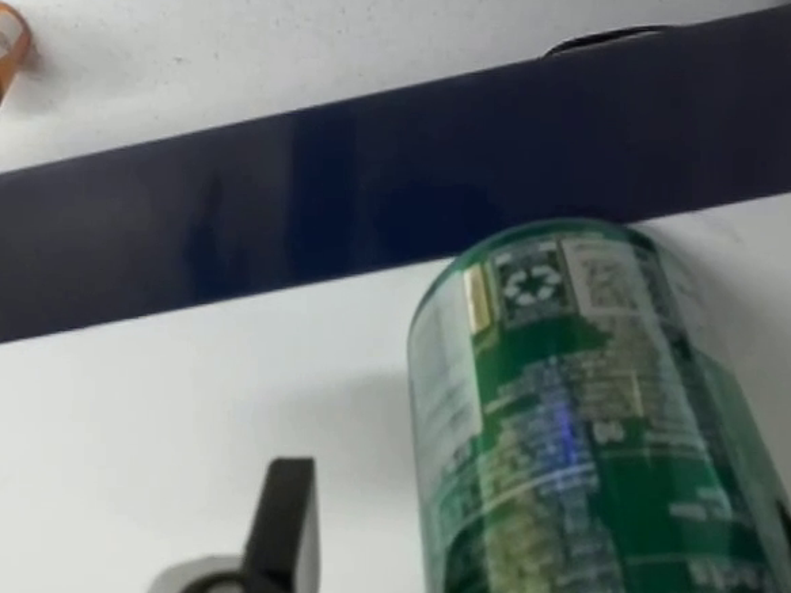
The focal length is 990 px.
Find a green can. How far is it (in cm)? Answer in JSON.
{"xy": [605, 471], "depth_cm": 13.5}
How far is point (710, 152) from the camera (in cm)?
19.1
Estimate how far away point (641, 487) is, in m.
0.133
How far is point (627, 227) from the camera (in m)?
0.180
